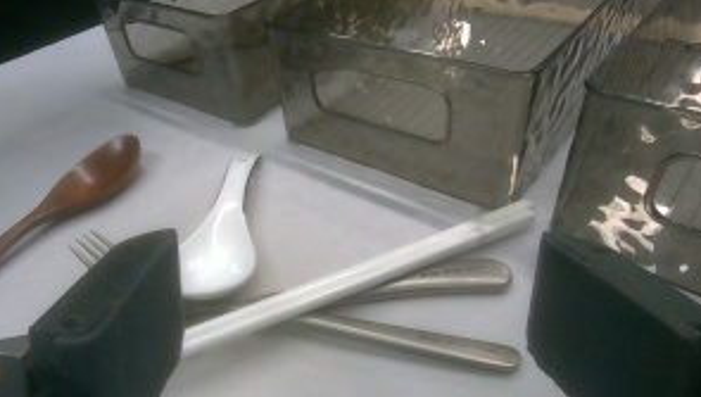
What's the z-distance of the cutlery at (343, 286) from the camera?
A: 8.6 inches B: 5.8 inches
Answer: A
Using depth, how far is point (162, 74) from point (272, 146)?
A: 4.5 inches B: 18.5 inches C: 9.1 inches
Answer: A
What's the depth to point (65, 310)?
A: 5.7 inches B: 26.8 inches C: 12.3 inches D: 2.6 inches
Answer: D
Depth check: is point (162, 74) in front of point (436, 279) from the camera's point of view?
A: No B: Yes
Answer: A
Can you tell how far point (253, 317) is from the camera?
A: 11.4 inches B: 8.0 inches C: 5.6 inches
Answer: B
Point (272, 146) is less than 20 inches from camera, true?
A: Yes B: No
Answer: A
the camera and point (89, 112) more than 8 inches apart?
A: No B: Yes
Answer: B
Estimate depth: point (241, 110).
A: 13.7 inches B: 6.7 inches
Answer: A
